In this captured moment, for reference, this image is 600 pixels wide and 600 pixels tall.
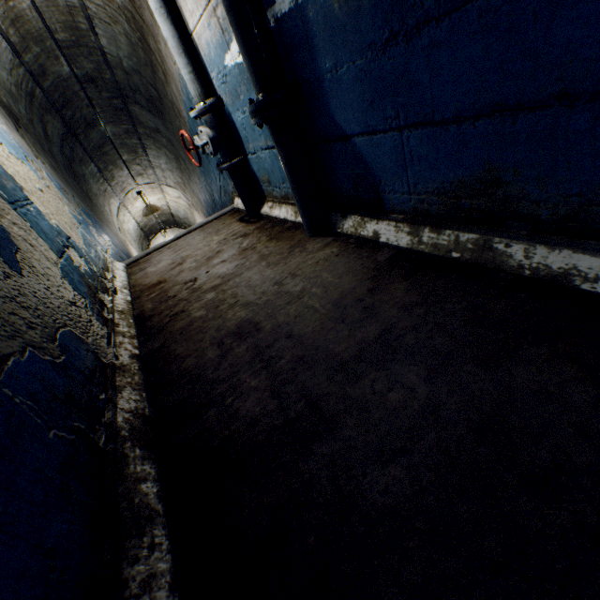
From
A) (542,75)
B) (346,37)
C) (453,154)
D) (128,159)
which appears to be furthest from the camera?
(128,159)

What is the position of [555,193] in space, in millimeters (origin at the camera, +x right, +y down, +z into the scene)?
(879, -366, 1032)

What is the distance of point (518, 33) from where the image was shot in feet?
2.90

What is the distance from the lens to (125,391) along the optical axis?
1.38 m

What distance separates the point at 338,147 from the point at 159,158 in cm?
519

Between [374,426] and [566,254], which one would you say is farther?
[566,254]

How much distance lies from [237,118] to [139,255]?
2091mm

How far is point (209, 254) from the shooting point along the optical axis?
9.45ft

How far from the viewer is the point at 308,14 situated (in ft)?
4.76

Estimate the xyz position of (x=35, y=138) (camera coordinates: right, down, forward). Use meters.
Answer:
(-3.22, -1.96, 3.64)

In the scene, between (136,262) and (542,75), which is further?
(136,262)

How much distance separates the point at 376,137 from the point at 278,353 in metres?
1.19

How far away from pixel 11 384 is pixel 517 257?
175 centimetres

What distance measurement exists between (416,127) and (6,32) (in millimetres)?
4392

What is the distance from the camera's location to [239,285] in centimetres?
210

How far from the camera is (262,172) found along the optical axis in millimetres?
2889

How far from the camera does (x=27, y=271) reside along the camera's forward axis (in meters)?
1.33

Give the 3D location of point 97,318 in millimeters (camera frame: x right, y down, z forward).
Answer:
(-1206, 109, 1782)

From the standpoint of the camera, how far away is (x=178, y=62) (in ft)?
8.50

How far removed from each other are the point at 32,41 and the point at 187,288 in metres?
3.54

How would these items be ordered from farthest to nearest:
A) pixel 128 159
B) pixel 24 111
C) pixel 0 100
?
pixel 128 159 > pixel 24 111 > pixel 0 100

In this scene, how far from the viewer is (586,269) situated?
1.03 metres

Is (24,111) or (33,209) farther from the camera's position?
(24,111)
